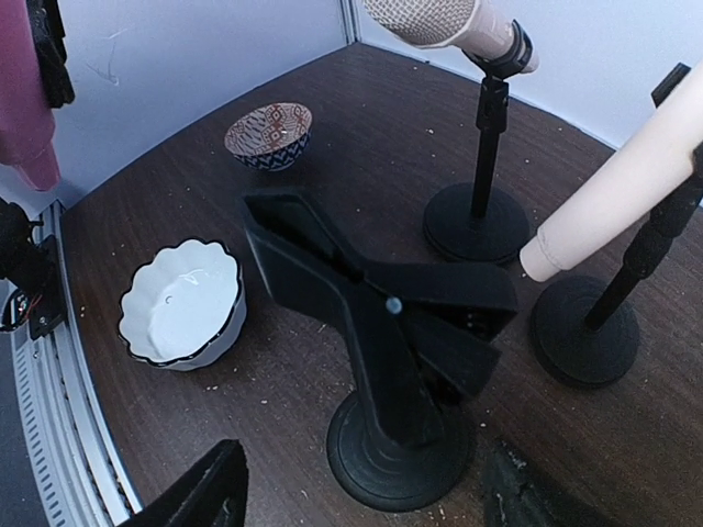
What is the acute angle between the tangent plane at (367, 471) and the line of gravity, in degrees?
85 deg
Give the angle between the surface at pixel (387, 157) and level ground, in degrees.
0 deg
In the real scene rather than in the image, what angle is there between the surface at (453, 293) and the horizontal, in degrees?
13 deg
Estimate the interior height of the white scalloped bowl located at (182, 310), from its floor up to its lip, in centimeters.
3.4cm
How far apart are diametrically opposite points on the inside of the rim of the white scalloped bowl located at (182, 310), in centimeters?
13.0cm
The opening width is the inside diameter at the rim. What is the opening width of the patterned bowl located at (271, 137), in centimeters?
11.0cm
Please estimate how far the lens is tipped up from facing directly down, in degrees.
37 deg
